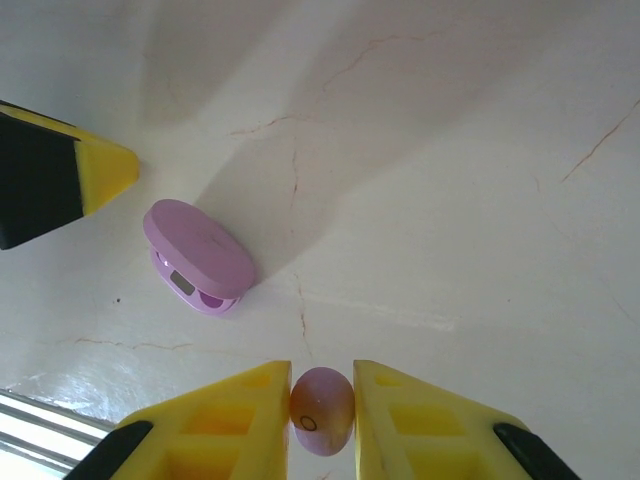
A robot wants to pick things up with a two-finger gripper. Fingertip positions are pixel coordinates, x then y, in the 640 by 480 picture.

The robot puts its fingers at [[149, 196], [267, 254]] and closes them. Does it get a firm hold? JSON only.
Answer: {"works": true}

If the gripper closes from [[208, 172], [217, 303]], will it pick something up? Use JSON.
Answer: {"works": true}

